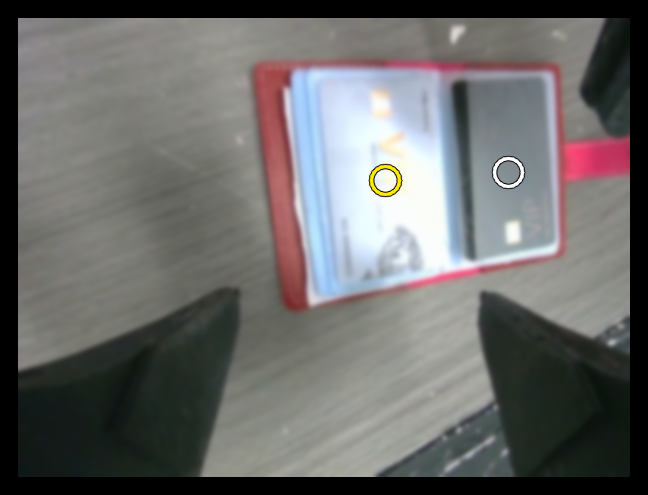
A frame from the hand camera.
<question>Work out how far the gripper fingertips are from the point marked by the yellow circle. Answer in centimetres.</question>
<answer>6.1 cm.</answer>
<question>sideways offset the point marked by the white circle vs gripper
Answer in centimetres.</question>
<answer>Right by 7.4 cm.</answer>
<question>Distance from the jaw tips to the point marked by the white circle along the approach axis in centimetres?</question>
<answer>7.9 cm.</answer>
